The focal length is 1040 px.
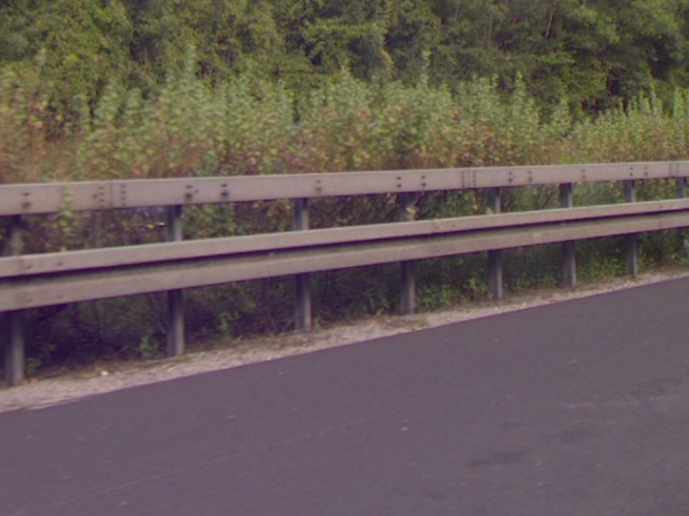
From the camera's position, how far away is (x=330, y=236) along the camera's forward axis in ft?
26.4

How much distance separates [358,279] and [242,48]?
26.3 metres

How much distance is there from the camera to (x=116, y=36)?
101 ft

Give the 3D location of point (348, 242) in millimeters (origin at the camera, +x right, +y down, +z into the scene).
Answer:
(17, -127, 8330)

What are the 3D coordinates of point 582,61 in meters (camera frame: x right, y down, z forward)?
(10.97, -8.86, 49.96)

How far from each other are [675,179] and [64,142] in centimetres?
775

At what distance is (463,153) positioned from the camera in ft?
32.9

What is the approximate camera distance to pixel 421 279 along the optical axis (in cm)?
988

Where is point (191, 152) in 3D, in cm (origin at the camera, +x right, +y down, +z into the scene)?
(-124, -81, 837)

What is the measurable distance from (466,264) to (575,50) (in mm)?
38583

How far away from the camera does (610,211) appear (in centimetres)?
1120

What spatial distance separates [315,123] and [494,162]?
286 centimetres

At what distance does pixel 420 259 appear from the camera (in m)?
9.49

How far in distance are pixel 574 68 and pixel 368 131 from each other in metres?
42.3

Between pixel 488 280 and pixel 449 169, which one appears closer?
pixel 449 169

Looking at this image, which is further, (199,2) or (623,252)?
(199,2)

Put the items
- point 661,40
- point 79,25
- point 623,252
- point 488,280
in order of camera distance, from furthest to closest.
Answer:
point 661,40 → point 79,25 → point 623,252 → point 488,280

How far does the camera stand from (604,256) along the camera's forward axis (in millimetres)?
12205

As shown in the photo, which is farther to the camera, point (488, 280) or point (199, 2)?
point (199, 2)

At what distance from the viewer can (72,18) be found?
30.1m

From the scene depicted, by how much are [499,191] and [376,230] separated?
3.53 metres

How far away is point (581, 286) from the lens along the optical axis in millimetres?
10824

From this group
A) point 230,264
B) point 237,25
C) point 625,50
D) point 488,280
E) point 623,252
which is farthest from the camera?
point 625,50
